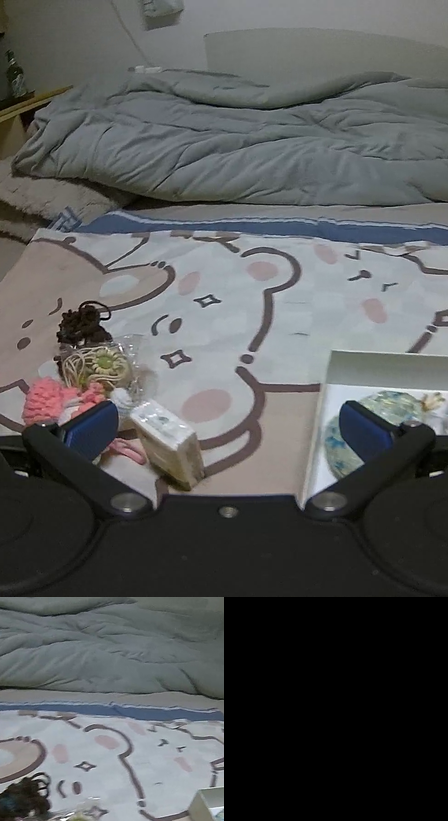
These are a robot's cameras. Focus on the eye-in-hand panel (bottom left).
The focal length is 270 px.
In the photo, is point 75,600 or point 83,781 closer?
point 83,781

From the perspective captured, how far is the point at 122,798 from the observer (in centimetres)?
41.2

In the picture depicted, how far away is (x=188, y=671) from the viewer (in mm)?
947

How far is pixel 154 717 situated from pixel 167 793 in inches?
10.90

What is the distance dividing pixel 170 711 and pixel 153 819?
42.9 cm

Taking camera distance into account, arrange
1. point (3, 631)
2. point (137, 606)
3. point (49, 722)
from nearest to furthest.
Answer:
point (49, 722) → point (3, 631) → point (137, 606)

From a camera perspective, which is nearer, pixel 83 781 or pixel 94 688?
pixel 83 781

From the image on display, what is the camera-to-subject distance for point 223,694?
40.56 inches

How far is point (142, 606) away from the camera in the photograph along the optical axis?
3.781 ft

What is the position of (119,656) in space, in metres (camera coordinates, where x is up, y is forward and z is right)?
(0.165, 0.841, 0.028)

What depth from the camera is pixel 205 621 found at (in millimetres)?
1252

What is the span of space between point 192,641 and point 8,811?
3.643 ft

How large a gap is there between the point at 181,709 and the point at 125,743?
13.27 inches

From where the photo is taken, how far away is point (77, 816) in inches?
11.43

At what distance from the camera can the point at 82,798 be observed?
38.8 cm

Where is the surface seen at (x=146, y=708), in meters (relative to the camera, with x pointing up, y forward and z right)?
(0.003, 0.753, 0.095)

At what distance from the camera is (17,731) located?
1.592 ft

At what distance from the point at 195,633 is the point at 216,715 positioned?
52.1 cm

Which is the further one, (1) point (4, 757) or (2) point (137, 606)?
(2) point (137, 606)

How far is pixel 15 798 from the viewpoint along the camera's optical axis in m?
0.28

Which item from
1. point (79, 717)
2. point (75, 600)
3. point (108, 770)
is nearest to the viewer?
point (108, 770)

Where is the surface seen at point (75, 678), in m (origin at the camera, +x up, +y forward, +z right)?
(0.087, 0.753, -0.099)

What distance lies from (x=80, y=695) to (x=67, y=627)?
13.03 inches
